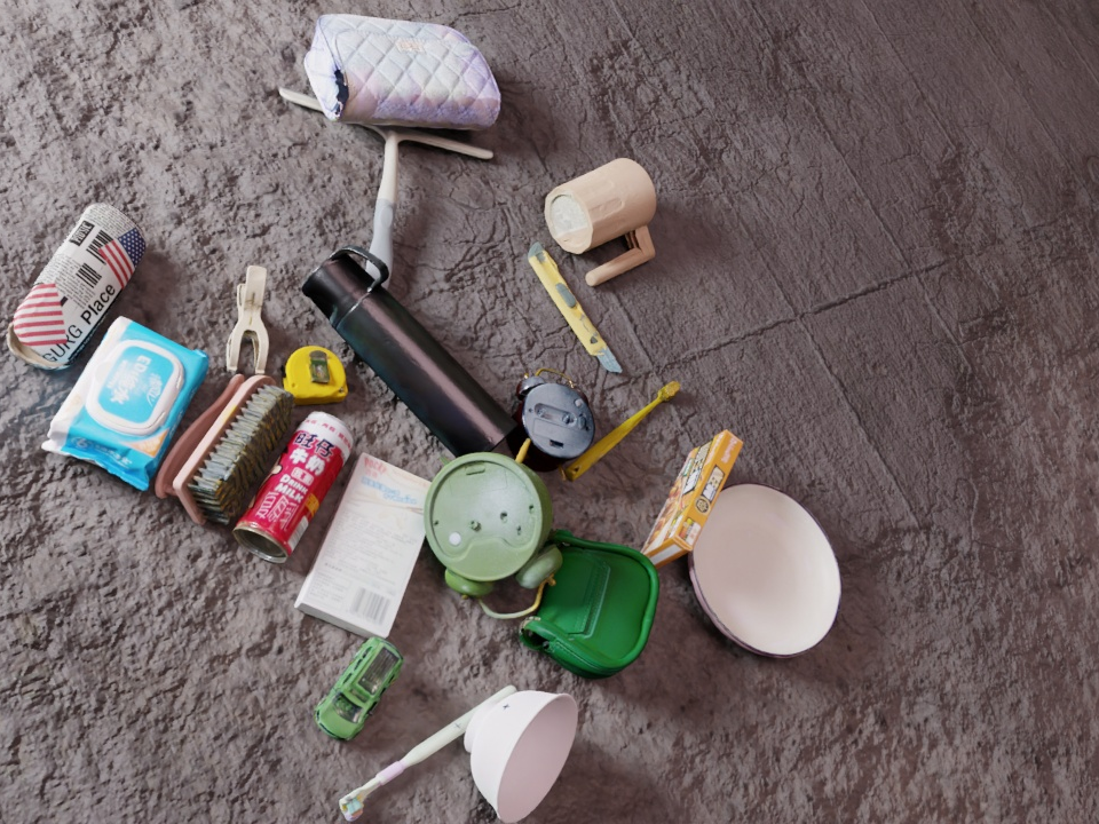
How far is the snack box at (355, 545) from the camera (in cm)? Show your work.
Edges: (403, 469), (337, 626)
Actual size across the line of sight ≈ 15.6 cm
Apparent size = sqrt((403 - 337)^2 + (626 - 469)^2) = 170 px
Focal length ≈ 1050 px
Distance = focal length * actual size / apparent size = 1050 * 15.6 / 170 = 96.4 cm
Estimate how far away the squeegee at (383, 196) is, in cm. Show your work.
Edges: (278, 90), (492, 156)
Actual size across the line of sight ≈ 23.7 cm
Apparent size = sqrt((492 - 278)^2 + (156 - 90)^2) = 224 px
Distance = focal length * actual size / apparent size = 1050 * 23.7 / 224 = 111.1 cm
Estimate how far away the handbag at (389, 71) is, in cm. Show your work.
Edges: (303, 65), (498, 88)
Actual size across the line of sight ≈ 21.6 cm
Apparent size = sqrt((498 - 303)^2 + (88 - 65)^2) = 196 px
Distance = focal length * actual size / apparent size = 1050 * 21.6 / 196 = 115.7 cm
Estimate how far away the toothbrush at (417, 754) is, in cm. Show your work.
Edges: (343, 817), (505, 686)
Actual size across the line of sight ≈ 18.2 cm
Apparent size = sqrt((505 - 343)^2 + (817 - 686)^2) = 208 px
Distance = focal length * actual size / apparent size = 1050 * 18.2 / 208 = 91.9 cm
